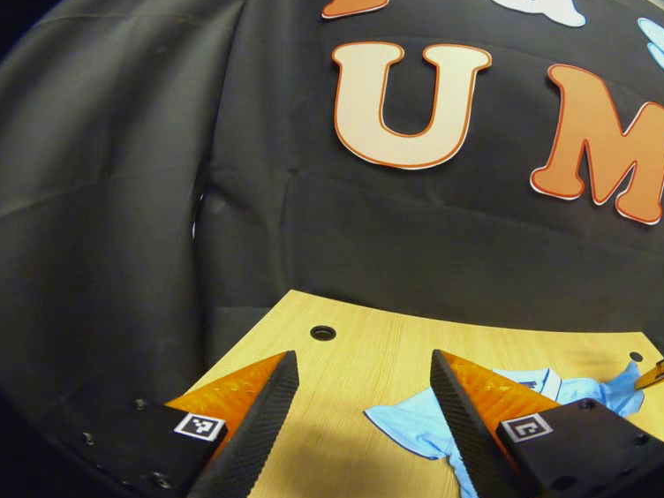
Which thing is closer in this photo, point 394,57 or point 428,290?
point 394,57

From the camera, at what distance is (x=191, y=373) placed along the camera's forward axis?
603 millimetres

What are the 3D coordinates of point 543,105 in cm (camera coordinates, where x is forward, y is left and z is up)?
(34.5, -37.9, 29.9)

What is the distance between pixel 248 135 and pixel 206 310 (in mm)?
482

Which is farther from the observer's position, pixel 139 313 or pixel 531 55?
pixel 139 313

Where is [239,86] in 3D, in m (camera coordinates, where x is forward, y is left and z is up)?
(0.502, 0.216, 0.395)

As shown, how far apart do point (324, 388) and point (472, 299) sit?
39.4 centimetres

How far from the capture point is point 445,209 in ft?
1.713

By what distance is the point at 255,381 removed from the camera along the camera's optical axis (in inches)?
4.55

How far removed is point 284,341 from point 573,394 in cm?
60.3

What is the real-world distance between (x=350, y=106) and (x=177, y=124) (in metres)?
0.355

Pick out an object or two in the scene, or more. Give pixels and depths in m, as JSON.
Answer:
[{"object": "shirt", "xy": [578, 388], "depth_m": 0.326}]

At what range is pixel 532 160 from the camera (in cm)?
40.2

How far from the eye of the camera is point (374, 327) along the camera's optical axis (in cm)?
62.2

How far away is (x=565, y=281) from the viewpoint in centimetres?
45.3

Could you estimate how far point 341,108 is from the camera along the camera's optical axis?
520 millimetres

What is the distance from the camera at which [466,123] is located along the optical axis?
43.4cm
